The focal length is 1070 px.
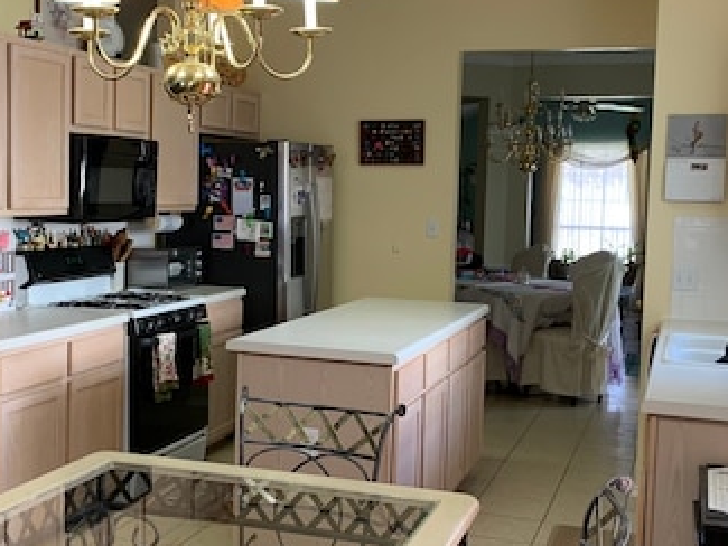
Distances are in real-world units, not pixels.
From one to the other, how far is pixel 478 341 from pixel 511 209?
6.05 meters

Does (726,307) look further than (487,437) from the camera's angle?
No

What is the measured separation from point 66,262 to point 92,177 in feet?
1.55

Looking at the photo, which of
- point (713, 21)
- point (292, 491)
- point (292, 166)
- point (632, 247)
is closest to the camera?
point (292, 491)

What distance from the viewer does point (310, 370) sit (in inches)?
148

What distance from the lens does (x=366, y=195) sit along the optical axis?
6.29 metres

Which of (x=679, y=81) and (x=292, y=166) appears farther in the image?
(x=292, y=166)

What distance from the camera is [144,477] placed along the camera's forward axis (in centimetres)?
259

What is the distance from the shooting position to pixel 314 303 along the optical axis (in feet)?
20.2

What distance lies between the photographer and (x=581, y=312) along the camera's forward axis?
7069mm

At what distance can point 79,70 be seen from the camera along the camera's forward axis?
465 centimetres

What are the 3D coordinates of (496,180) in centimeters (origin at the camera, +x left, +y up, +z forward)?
(-134, 95, 1102)

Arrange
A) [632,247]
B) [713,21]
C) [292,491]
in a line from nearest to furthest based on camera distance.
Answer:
[292,491], [713,21], [632,247]

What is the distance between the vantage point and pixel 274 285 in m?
5.74

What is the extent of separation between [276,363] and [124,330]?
1.05 meters

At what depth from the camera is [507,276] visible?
852 centimetres

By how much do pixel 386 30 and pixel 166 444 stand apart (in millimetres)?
2751

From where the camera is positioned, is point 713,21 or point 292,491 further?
point 713,21

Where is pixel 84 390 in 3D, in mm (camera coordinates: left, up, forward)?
(1129, -474, 4247)

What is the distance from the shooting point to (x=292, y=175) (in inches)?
229

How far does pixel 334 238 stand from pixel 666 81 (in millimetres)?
2225

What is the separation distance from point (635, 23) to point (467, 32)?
90 cm

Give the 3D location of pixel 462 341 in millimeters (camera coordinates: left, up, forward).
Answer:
(-444, -311, 4899)
